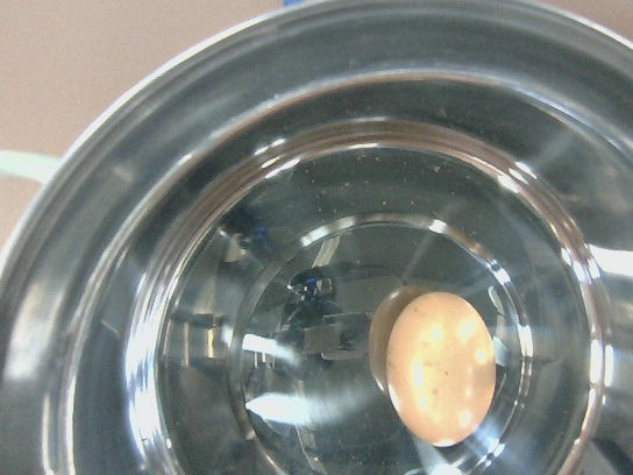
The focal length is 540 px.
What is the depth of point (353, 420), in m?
0.24
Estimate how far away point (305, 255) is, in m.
0.23
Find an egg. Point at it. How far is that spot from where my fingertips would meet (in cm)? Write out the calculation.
Where the fingertips would meet: at (417, 452), depth ≈ 16.0 cm
Egg: at (440, 367), depth ≈ 20.5 cm
Ahead = object depth - fingertip depth = 20.5 - 16.0 = 4.5 cm
Right of the fingertips ≈ 1.2 cm
Down from the fingertips ≈ -1.6 cm
Distance = sqrt(ahead^2 + right^2 + down^2) = sqrt(4.5^2 + 1.2^2 + (-1.6)^2) = 4.9 cm
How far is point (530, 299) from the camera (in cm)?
24.2
